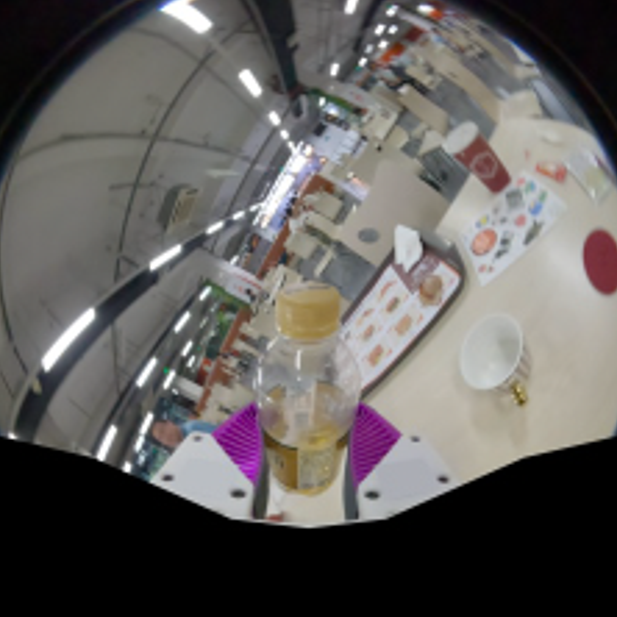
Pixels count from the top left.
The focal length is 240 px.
How far into the scene is the white cup @ (496,354), counting from the camera? Measure in m. Tell me briefly.
Answer:
The camera is 0.22 meters from the white cup @ (496,354).
What's the 3D distance the spot at (440,201) to the white cup @ (496,354)? Measure in m. Tell me briefly.
Answer:
My estimate is 0.63 meters.
At what distance from the camera does the spot at (120,245) appear? Measure in m. Tell me briefly.
Answer:
Its depth is about 2.99 meters.
